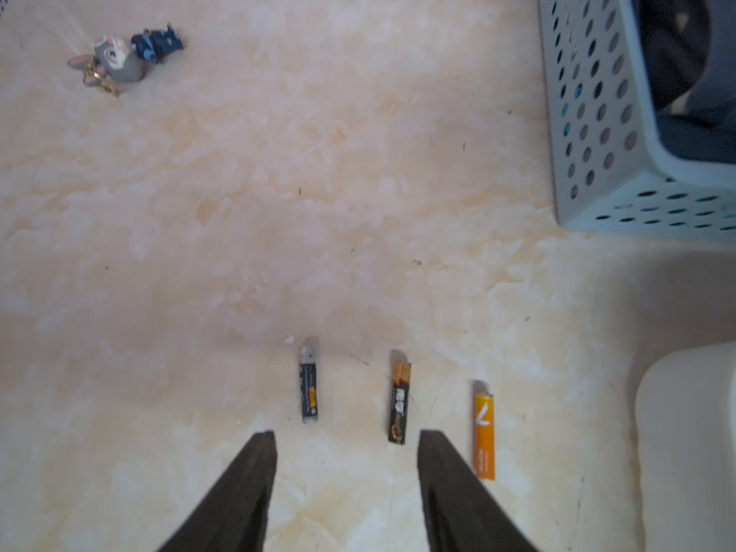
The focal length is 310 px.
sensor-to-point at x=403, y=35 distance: 10.7 inches
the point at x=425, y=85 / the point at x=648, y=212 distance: 6.8 inches
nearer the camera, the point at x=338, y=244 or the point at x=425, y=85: the point at x=338, y=244
